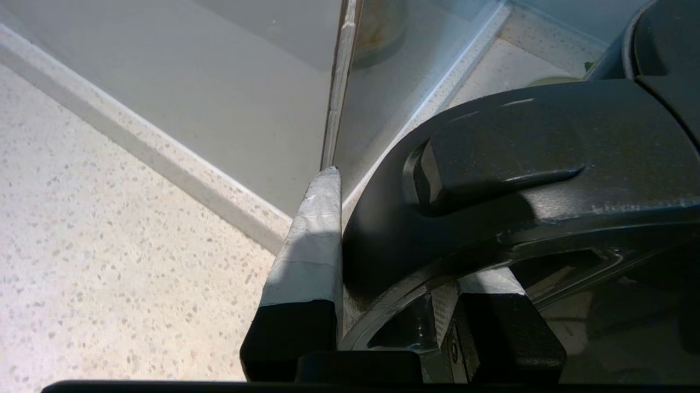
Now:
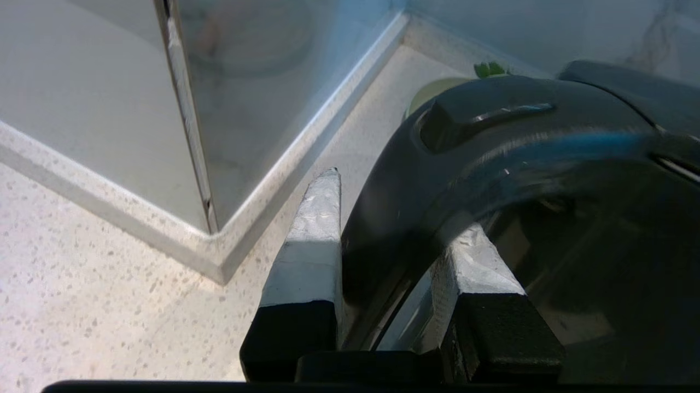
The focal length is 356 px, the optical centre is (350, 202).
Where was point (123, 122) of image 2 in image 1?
[252, 110]
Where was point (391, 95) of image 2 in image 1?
[488, 92]
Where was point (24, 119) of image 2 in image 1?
[144, 102]
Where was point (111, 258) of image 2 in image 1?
[210, 245]
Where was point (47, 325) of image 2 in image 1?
[153, 306]
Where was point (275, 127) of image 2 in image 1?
[387, 123]
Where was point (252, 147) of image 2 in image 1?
[366, 143]
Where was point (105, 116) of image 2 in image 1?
[233, 103]
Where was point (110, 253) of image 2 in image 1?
[209, 239]
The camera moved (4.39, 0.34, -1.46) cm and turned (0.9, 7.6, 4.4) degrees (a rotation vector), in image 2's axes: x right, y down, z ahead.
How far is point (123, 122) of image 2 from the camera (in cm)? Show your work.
In image 1: (252, 110)
Lens distortion: small
Corrected for the turn = (252, 110) rotated by (-0.9, -7.6, -4.4) degrees = (192, 122)
Parallax in x = 192 - 123 = 69 px
Pixels from centre = 192 - 350 = -158 px
Depth = (focal length * move right - pixels from centre * move ahead) / parallax = (356 * 4.39 - (-158) * (-1.46)) / 69 = (1562.84 - 230.68) / 69 = 1332.16 / 69 = 19.3 cm
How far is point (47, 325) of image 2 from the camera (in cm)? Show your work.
In image 1: (153, 306)
Lens distortion: small
Corrected for the turn = (153, 306) rotated by (-0.9, -7.6, -4.4) degrees = (95, 340)
Parallax in x = 95 - 47 = 48 px
Pixels from centre = 95 - 350 = -255 px
Depth = (focal length * move right - pixels from centre * move ahead) / parallax = (356 * 4.39 - (-255) * (-1.46)) / 48 = (1562.84 - 372.3) / 48 = 1190.54 / 48 = 24.8 cm
